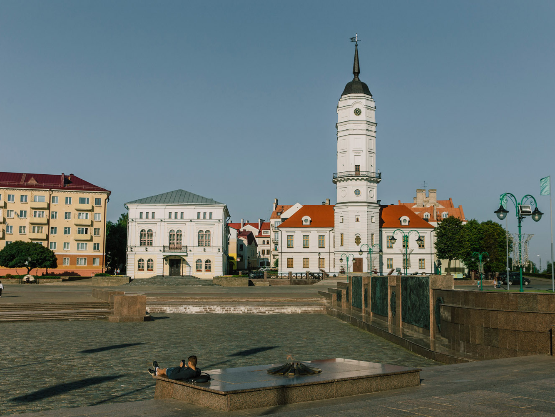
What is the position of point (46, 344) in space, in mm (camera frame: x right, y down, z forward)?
(-7362, 4311, 16892)

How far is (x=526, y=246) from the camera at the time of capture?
196 feet

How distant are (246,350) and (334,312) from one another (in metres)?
14.6

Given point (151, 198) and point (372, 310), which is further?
point (151, 198)

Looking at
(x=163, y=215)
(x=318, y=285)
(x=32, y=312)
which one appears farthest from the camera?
(x=163, y=215)

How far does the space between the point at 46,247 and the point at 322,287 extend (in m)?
40.3

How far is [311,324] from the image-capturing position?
82.8 feet

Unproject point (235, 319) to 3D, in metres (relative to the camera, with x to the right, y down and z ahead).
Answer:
(-2.13, 5.64, 26.87)

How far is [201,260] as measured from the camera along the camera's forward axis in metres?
75.2

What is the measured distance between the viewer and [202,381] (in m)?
8.51

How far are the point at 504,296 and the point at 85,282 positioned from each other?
5602 cm

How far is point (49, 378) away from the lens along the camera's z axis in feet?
38.5

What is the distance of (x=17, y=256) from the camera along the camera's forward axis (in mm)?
68991

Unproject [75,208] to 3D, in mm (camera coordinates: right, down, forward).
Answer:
(-30572, 32, 80207)

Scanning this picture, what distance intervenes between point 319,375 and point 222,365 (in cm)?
538

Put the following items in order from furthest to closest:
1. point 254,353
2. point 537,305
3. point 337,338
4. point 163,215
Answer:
point 163,215 > point 337,338 > point 254,353 > point 537,305

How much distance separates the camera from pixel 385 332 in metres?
19.2

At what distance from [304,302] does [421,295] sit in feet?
56.2

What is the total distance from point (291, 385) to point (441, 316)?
9.81m

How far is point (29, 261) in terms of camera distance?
223 feet

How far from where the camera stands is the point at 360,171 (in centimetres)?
7588

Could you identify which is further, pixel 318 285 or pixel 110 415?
pixel 318 285
